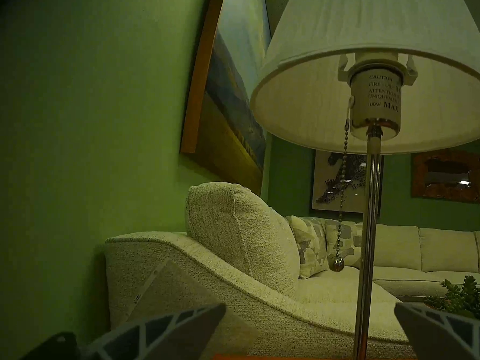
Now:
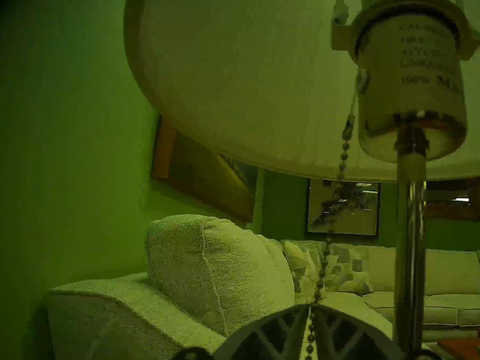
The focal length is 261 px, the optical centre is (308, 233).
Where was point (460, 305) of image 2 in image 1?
[454, 280]
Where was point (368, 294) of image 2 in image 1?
hidden
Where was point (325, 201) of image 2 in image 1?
[329, 180]
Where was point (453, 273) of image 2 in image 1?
[450, 252]
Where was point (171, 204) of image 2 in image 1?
[194, 177]
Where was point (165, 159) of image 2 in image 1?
[192, 137]
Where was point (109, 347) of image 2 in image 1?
[164, 279]
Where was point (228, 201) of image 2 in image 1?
[240, 176]
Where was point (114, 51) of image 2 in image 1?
[152, 43]
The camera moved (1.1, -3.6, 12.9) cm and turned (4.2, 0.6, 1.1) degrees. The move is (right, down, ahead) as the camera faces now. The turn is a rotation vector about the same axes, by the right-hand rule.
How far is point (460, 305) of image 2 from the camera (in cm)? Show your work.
Match in image 1: (454, 280)
Lens distortion: too large to triangulate
Depth by eye: about 199.3 cm
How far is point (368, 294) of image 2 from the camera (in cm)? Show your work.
Match in image 1: hidden, so can't triangulate
Depth by eye: about 219.4 cm
